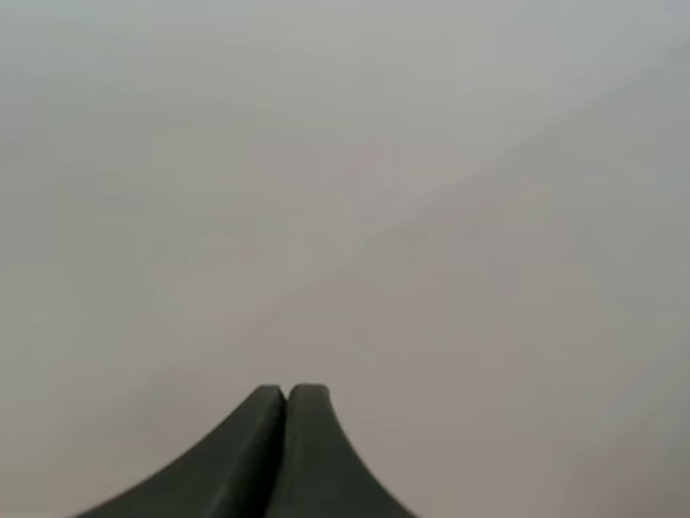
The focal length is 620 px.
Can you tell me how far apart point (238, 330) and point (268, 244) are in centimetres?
8.0

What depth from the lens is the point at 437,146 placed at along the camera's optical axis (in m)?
0.40

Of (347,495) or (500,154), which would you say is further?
(500,154)

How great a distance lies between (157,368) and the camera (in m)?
0.50

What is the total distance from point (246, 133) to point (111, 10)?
0.11 metres

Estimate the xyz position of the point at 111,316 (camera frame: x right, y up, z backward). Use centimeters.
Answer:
(-18.0, -4.4, -47.9)

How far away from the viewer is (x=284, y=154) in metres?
0.41

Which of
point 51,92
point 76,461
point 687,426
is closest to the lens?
point 51,92

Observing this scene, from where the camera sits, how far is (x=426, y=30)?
0.36 metres

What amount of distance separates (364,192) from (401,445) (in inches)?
9.23

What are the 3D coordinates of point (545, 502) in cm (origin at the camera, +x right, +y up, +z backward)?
(17.9, -21.8, -54.6)

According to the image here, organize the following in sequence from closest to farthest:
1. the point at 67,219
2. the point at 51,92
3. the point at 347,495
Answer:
1. the point at 347,495
2. the point at 51,92
3. the point at 67,219

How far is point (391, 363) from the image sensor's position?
484mm

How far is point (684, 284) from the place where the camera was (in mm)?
434

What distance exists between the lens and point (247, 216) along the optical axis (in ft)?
1.41

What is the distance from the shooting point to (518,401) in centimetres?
49.4

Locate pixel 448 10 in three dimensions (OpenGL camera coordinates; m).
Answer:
(0.061, 0.147, -0.357)

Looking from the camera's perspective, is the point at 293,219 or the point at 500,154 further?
the point at 293,219

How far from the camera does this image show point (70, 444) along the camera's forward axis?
1.805ft

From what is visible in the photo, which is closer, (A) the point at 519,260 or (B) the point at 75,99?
(B) the point at 75,99

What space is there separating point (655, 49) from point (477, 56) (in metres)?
0.11

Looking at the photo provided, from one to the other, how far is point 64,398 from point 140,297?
134 mm

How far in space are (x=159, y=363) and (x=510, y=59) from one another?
35.0cm
